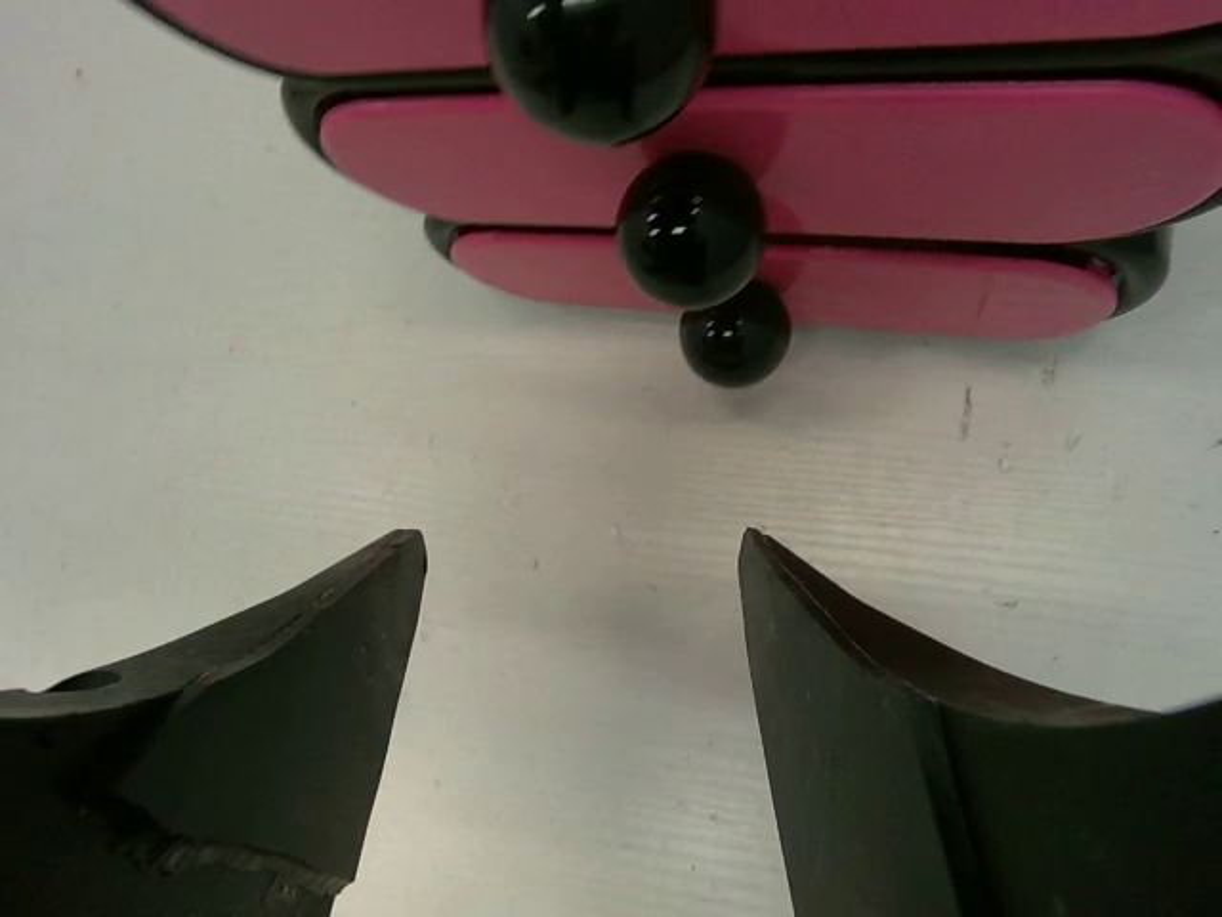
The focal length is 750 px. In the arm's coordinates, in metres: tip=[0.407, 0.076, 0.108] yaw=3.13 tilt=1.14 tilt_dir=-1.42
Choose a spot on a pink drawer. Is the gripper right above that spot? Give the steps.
Pink drawer: at (291, 37)
Where the gripper would land: (684, 585)
Offset right in the picture ≈ -0.035 m
Offset up in the picture ≈ 0.086 m
Picture right, in the arm's axes = (cos(yaw), sin(yaw)) = (cos(3.13), sin(3.13)) = (-1.000, 0.012)
Picture up, in the arm's axes = (-sin(yaw), cos(yaw)) = (-0.012, -1.000)
Move = offset right * picture right + offset up * picture up = -0.035 * (-1.000, 0.012) + 0.086 * (-0.012, -1.000) = (0.034, -0.086) m
Target = tip + move = (0.407, 0.076) + (0.034, -0.086) = (0.441, -0.010) m
Length of the move = sqrt(0.034^2 + (-0.086)^2) = 0.092 m
Lined up (within 0.02 m)? 0.092 >= 0.02, so no
